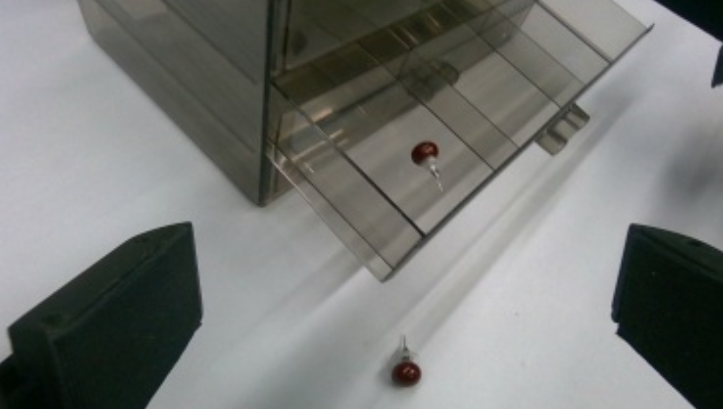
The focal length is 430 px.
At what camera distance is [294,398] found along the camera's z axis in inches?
6.10

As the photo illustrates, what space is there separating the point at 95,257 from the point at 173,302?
0.359ft

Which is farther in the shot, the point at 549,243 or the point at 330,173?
the point at 549,243

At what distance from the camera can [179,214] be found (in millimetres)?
181

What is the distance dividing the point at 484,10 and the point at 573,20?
3.14 inches

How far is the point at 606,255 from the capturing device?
0.740ft

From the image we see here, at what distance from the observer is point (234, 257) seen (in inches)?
6.97

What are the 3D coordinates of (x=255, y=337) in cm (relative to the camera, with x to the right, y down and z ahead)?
(-4.0, 5.1, 16.3)

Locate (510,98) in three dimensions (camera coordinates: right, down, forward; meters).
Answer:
(0.097, -0.069, 0.275)

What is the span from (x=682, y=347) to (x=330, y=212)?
107mm

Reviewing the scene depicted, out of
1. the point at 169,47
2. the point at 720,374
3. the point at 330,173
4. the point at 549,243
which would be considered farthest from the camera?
the point at 549,243

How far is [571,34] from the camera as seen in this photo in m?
0.27

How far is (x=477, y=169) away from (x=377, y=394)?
0.13m

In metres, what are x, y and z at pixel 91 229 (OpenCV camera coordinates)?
(-0.107, 0.010, 0.169)

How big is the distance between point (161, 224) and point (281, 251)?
0.05 m

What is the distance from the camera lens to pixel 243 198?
0.630 ft

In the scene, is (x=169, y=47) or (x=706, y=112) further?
(x=706, y=112)

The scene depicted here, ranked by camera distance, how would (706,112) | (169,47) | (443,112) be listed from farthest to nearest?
1. (706,112)
2. (443,112)
3. (169,47)

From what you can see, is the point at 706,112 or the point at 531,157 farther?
the point at 706,112

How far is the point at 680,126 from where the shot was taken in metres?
0.30

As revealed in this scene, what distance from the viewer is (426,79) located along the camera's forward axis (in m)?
0.23

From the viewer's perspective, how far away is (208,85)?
0.15m

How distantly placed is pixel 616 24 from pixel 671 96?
116mm
